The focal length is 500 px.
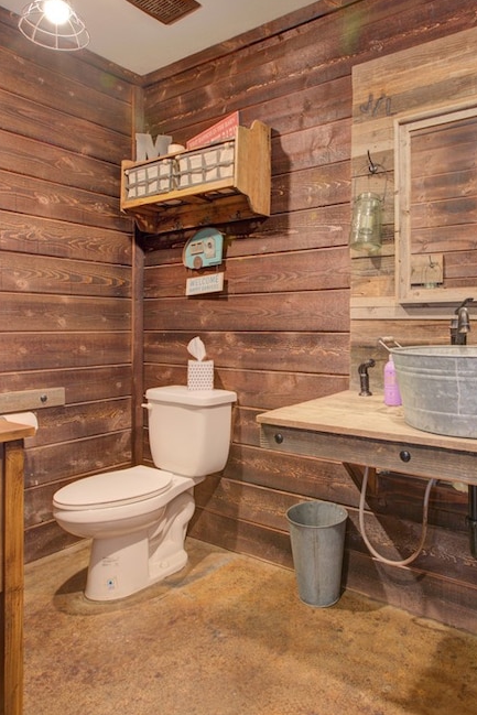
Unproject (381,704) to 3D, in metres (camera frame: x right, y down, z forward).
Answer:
(0.40, 0.95, 1.42)

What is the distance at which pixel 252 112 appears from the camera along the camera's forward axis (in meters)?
2.19

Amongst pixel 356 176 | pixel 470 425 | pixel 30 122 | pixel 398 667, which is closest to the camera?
pixel 470 425

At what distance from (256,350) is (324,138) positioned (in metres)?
0.95

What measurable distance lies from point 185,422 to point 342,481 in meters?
0.71

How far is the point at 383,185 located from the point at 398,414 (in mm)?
907

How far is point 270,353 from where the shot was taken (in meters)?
2.17

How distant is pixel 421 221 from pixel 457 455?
3.12ft

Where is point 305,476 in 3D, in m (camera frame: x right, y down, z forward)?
(0.29, 0.49, 2.09)

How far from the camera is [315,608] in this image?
188 cm

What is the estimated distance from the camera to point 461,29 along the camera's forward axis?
1.58 metres

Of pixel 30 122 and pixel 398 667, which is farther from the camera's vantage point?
pixel 30 122

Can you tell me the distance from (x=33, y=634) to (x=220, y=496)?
0.88 meters

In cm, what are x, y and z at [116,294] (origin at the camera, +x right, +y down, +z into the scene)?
(-62, -33, 262)

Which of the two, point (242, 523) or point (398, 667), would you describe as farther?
point (242, 523)

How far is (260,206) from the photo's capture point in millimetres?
2098

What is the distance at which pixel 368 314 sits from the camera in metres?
1.84

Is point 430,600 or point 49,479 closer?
point 430,600

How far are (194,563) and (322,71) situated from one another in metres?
2.16

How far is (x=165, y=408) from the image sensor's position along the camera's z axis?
226 cm

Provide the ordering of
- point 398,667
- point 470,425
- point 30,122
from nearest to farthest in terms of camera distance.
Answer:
point 470,425, point 398,667, point 30,122

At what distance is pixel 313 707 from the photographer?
1424mm

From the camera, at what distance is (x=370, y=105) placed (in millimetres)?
1801
